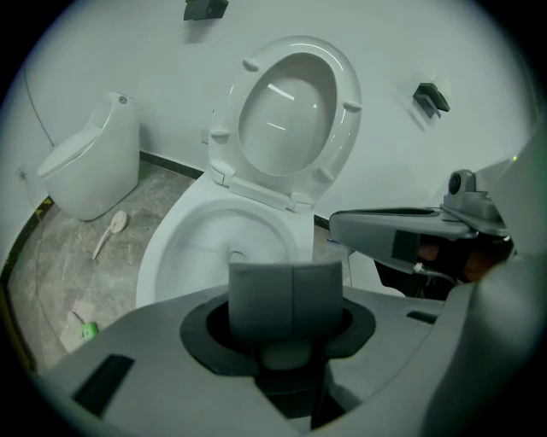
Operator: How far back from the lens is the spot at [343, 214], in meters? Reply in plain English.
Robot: The spot at [343, 214] sits about 0.104 meters away.
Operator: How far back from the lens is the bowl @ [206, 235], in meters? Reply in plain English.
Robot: The bowl @ [206, 235] sits about 0.390 meters away.
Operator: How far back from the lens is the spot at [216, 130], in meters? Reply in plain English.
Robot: The spot at [216, 130] sits about 0.271 meters away.
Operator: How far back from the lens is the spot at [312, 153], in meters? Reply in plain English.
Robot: The spot at [312, 153] sits about 0.326 meters away.
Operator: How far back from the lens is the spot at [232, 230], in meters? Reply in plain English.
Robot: The spot at [232, 230] sits about 0.453 meters away.
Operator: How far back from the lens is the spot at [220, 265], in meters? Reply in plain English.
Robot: The spot at [220, 265] sits about 0.432 meters away.
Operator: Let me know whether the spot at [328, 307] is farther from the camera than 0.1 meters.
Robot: Nope.
